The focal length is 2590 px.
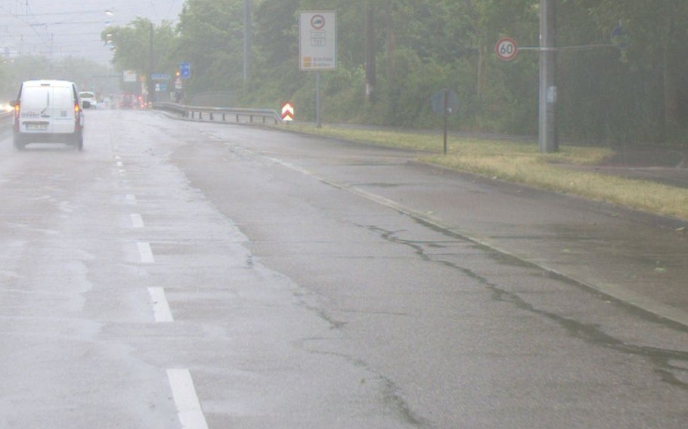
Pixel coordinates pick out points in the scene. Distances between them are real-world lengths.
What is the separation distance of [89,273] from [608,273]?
4.42 metres

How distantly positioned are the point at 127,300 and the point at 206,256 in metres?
5.12

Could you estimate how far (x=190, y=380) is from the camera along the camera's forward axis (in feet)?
44.9

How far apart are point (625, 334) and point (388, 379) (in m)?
3.41

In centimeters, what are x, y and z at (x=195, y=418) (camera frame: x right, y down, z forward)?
(-69, 94, 1198)

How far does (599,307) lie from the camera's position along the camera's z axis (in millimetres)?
18806

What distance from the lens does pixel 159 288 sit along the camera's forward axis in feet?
65.9

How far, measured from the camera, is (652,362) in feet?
49.4

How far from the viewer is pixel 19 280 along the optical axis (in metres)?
20.4

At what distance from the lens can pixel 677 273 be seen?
875 inches

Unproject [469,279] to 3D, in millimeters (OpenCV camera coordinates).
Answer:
(1018, 522, 21165)

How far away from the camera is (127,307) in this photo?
18.4 m

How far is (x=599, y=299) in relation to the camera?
63.5 ft

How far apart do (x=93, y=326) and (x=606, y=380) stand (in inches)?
169

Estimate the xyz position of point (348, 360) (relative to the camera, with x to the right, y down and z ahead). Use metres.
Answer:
(0.02, 0.82, 14.67)

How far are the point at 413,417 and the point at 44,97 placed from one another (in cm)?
5281

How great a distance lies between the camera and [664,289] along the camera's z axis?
67.1ft
